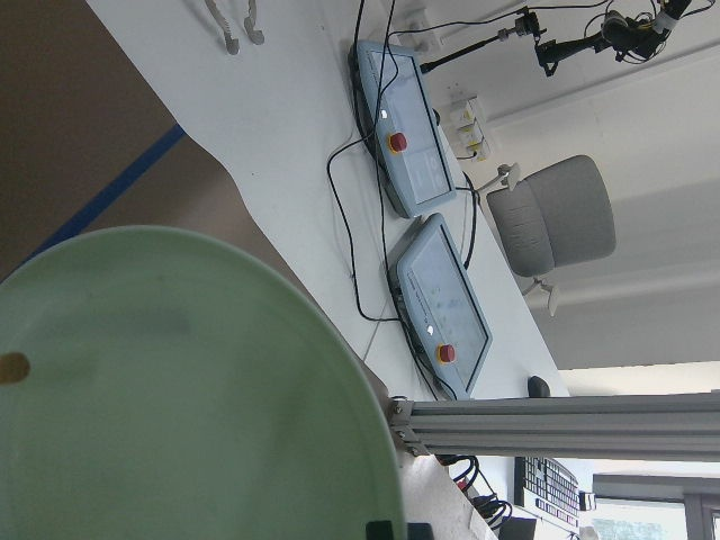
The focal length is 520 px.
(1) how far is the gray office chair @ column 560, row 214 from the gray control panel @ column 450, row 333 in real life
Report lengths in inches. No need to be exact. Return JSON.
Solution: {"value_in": 53}
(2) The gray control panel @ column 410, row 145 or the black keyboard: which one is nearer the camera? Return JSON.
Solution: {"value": "gray control panel"}
